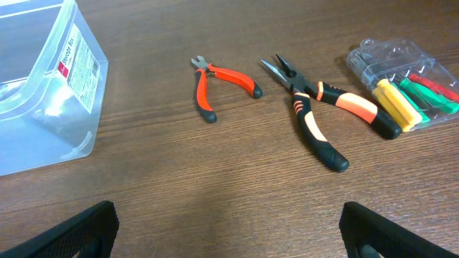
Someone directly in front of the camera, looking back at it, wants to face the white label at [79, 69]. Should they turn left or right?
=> right
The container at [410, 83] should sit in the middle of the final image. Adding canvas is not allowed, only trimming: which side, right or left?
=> left
